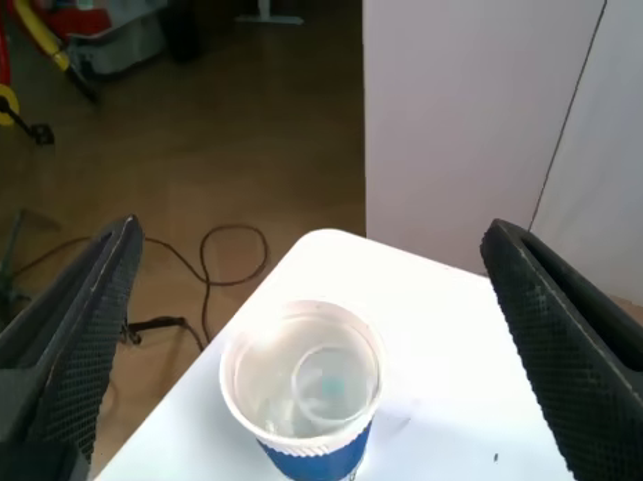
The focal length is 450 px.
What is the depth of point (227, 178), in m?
1.844
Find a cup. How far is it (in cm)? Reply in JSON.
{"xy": [300, 364], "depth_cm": 21.3}
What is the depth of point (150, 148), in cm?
211.7
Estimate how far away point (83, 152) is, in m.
2.201
